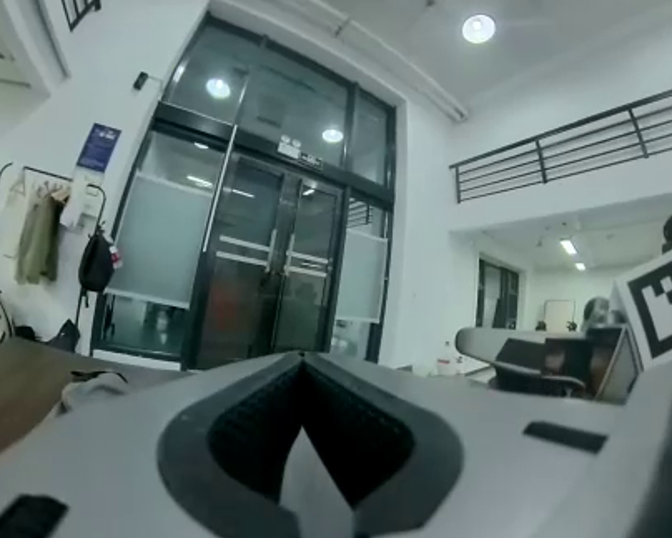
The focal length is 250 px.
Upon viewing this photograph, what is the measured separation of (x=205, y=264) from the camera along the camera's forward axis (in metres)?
2.319

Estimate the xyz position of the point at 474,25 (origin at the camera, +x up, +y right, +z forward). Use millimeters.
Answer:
(3341, 2188, 2460)

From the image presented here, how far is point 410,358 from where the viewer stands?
3619 millimetres

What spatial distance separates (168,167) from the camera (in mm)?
2108

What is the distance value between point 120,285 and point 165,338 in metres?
0.702

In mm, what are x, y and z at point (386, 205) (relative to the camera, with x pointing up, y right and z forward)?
(950, 791, 3779)

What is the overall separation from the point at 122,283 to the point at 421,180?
166.33 inches

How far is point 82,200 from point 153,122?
4.006ft

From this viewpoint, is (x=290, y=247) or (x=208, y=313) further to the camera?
(x=290, y=247)

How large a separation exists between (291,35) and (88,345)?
4.491 meters

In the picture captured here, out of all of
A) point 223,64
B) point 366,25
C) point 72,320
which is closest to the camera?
point 72,320

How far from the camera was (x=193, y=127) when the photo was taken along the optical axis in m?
2.131

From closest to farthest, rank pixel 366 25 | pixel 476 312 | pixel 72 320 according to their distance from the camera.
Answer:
pixel 72 320
pixel 366 25
pixel 476 312

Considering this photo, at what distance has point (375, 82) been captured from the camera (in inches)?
134.60

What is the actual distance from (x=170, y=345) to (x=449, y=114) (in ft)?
18.904

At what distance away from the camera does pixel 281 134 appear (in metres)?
2.839

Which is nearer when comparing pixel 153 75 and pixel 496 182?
pixel 153 75

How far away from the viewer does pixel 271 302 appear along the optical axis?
2.791 metres

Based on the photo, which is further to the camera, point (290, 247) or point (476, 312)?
point (476, 312)

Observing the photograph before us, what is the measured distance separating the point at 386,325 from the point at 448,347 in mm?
1136

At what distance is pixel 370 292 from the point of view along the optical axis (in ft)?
11.879

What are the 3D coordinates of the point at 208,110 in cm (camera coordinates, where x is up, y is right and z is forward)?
(180.8, -143.7, 229.6)

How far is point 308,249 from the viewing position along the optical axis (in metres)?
3.035
